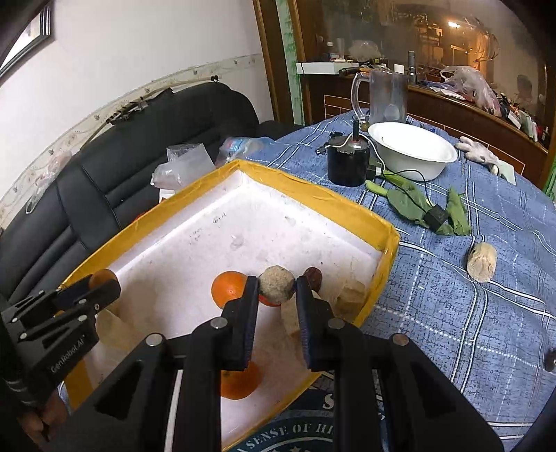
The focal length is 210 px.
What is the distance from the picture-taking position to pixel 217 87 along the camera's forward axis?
0.878 m

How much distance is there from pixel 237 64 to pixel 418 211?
1.395 metres

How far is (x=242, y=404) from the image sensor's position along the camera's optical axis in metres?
0.115

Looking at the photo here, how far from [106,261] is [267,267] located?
0.192m

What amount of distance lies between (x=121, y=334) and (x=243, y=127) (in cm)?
108.8

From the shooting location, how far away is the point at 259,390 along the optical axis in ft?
0.405

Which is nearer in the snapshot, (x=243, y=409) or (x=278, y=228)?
(x=243, y=409)

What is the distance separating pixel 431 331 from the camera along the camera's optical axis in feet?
0.421

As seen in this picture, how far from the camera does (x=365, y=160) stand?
246mm

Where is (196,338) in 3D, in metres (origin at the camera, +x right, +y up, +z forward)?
(-0.028, -0.039, 0.066)

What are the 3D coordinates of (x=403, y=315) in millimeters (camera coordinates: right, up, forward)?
(107, -72, 145)

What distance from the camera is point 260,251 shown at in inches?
8.43

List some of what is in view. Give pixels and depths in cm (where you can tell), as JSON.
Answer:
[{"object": "blue plaid tablecloth", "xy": [452, 313]}, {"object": "white foam tray", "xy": [243, 223], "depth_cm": 24.5}, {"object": "rough tan ball", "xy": [277, 288], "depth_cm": 11.4}]

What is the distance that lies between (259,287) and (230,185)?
0.656 ft

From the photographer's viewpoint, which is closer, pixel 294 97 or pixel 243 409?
pixel 243 409

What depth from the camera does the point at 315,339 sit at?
0.070m

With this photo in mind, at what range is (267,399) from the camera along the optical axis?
0.386ft

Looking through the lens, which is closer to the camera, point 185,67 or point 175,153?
point 175,153
